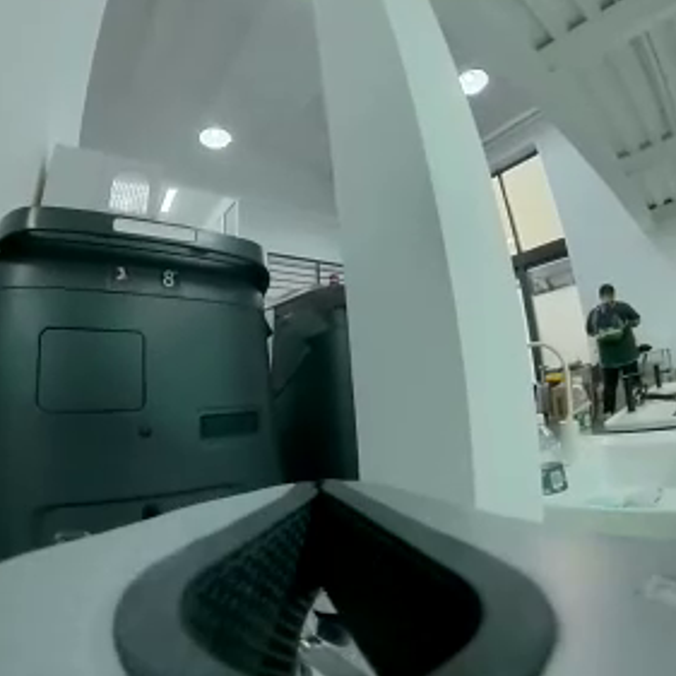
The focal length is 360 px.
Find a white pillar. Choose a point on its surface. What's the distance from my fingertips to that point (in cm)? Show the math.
Where the fingertips would meet: pixel (331, 479), depth ≈ 11.0 cm
White pillar: pixel (407, 227), depth ≈ 55.3 cm
Ahead = object depth − fingertip depth = 55.3 − 11.0 = 44.3 cm
Right of the fingertips ≈ 15.1 cm
Down from the fingertips ≈ -18.8 cm
Distance = √(ahead² + right² + down²) = √(44.3² + 15.1² + (-18.8)²) = 50.4 cm
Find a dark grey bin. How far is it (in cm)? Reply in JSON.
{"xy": [116, 398], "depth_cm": 48.6}
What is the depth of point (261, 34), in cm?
384.9
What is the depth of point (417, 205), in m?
0.537
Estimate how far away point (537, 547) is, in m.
0.062
